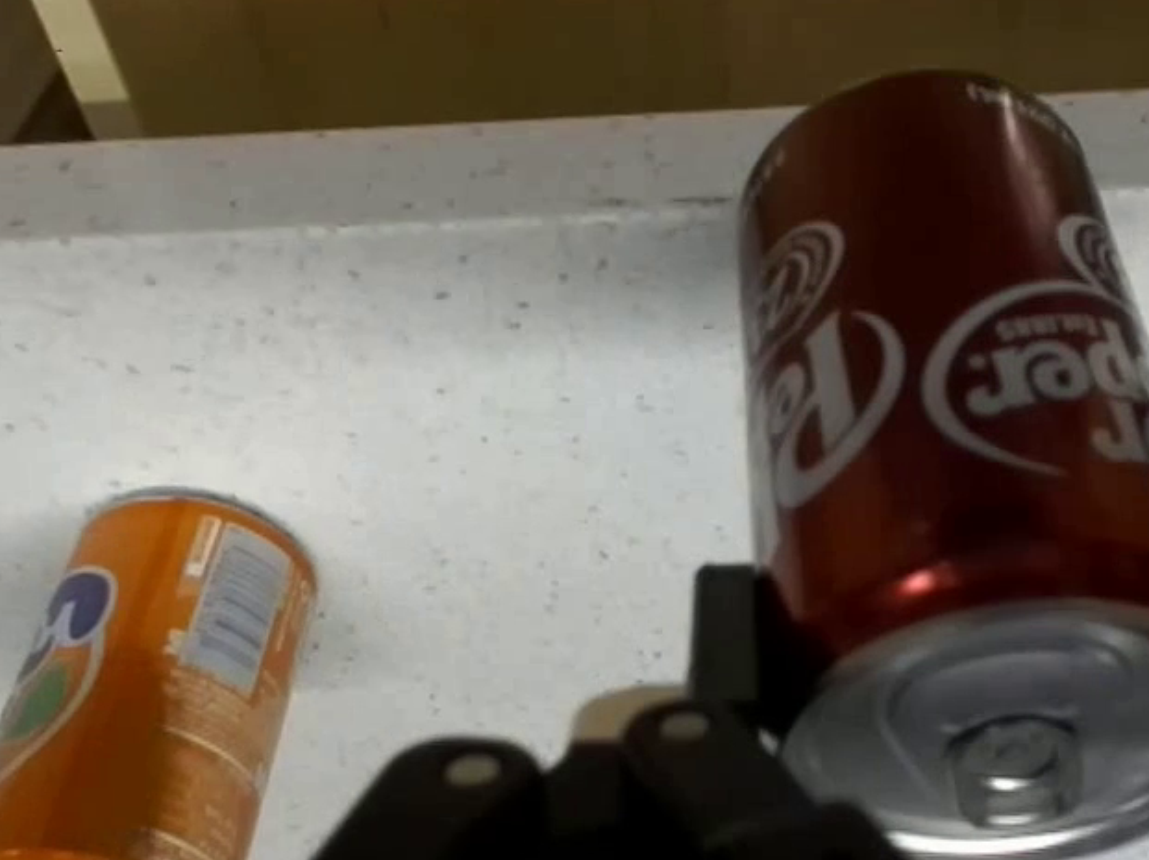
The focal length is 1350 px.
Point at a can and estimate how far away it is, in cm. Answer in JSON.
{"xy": [95, 851], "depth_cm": 25.6}
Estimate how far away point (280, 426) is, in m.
0.305
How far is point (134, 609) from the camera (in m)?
0.293
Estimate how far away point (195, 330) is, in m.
0.285
